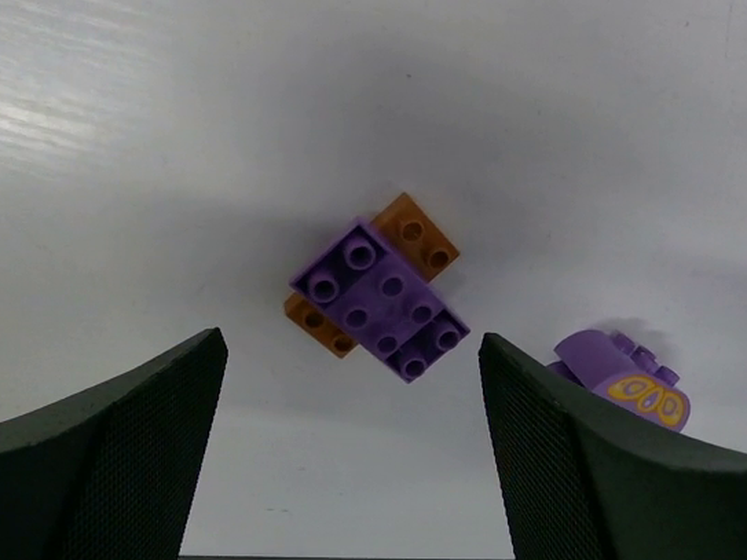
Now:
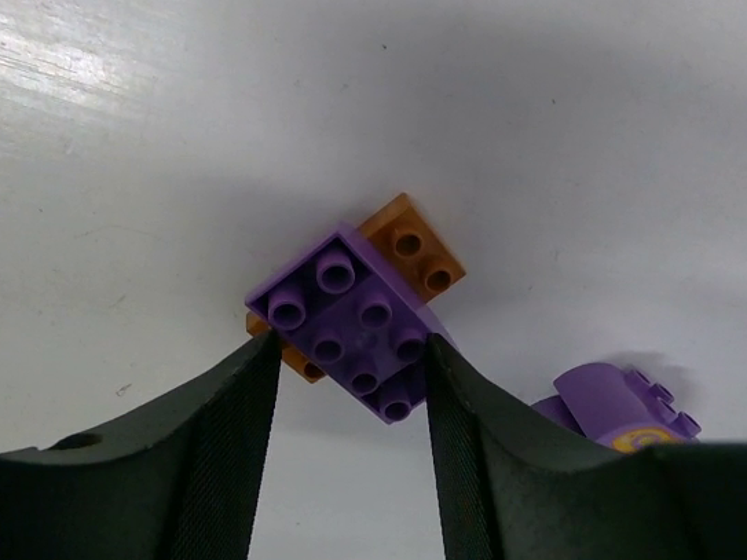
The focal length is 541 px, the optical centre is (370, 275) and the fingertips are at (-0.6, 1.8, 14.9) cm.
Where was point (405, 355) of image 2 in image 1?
[418, 319]
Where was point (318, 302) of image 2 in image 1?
[346, 279]
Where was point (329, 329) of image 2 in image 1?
[357, 300]
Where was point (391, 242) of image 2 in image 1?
[398, 230]
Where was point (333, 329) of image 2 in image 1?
[360, 300]
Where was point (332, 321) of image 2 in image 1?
[358, 294]
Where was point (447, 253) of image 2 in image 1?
[444, 238]
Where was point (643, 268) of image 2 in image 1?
[620, 246]
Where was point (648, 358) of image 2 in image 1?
[631, 324]
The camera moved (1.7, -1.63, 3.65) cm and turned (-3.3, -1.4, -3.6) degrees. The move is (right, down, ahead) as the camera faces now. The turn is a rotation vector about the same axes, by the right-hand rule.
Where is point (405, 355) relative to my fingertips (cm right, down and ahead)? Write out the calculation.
In image 1: (418, 319)
Lens distortion: small
Without the rotation = (418, 319) rotated by (3.3, 1.4, 3.6) degrees = (429, 291)
Disparity in y = 291 - 355 = -64 px
Pixels from centre = 291 - 275 = 16 px
Depth = (focal length * move down - pixels from centre * move ahead) / disparity = (541 * (-1.63) - 16 * 3.65) / (-64) = (-881.83 - 58.4) / (-64) = -940.23 / (-64) = 14.7 cm
Right of the camera = (x - centre x) * depth / focal length = (405 - 370) * 14.7 / 541 = 1.0 cm
Down from the camera = (y - centre y) * depth / focal length = (355 - 275) * 14.7 / 541 = 2.2 cm
Offset = (right, down, depth) - fingertips = (1.0, 2.2, 14.7) - (-0.6, 1.8, 14.9) = (1.6, 0.4, -0.2) cm
Between the fingers? yes
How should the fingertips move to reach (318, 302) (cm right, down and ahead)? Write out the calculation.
In image 1: (346, 279)
Lens distortion: small
Without the rotation = (346, 279) rotated by (3.3, 1.4, 3.6) degrees = (360, 247)
Disparity in y = 247 - 302 = -55 px
Pixels from centre = 247 - 275 = -28 px
Depth = (focal length * move down - pixels from centre * move ahead) / disparity = (541 * (-1.63) - (-28) * 3.65) / (-55) = (-881.83 - (-102.2)) / (-55) = -779.63 / (-55) = 14.2 cm
Right of the camera = (x - centre x) * depth / focal length = (318 - 370) * 14.2 / 541 = -1.4 cm
Down from the camera = (y - centre y) * depth / focal length = (302 - 275) * 14.2 / 541 = 0.7 cm
Offset = (right, down, depth) - fingertips = (-1.4, 0.7, 14.2) - (-0.6, 1.8, 14.9) = (-0.8, -1.1, -0.7) cm
Between the fingers? maybe
